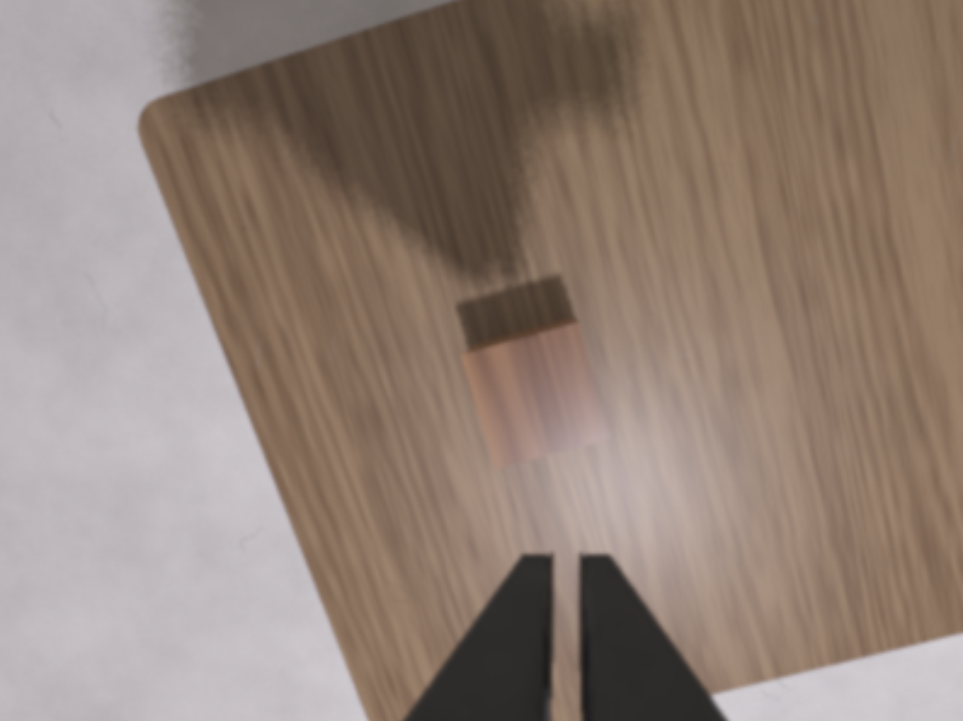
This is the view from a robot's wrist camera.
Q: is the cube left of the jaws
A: yes
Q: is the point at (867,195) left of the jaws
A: no
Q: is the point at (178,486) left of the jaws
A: yes
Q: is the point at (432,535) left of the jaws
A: yes
